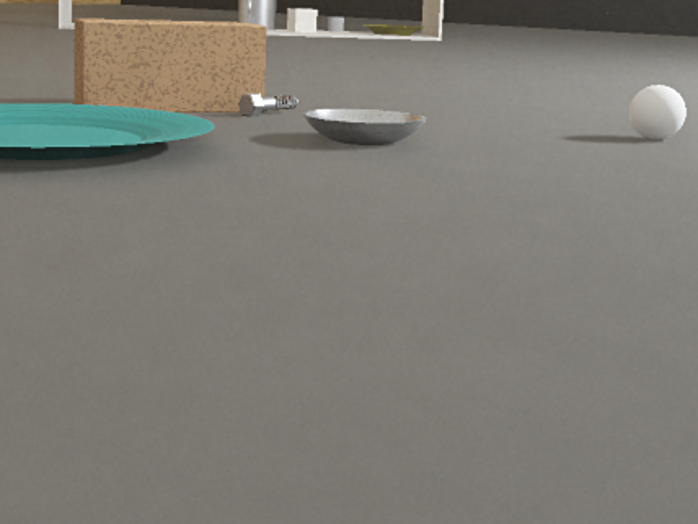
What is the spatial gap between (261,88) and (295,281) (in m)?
0.566

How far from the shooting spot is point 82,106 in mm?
843

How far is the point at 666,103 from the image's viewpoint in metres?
0.870

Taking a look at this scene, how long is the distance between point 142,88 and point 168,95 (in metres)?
0.023

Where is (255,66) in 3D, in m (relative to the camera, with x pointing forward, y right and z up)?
(0.960, -0.081, 0.168)

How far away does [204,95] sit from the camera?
951 mm

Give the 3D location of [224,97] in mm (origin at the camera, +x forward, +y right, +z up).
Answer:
(958, -107, 141)

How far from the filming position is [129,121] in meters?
0.805

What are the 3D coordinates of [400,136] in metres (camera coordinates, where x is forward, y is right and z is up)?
(0.791, 0.036, 0.088)

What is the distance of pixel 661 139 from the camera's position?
891mm

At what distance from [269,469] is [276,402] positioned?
1.67 inches

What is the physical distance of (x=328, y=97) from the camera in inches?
44.62

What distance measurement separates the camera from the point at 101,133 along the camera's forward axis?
77.6 cm

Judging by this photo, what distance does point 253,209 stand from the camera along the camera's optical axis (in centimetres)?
55.6

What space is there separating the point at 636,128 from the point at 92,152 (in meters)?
0.436

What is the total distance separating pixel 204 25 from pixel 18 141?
0.263m

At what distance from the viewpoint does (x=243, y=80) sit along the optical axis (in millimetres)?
960
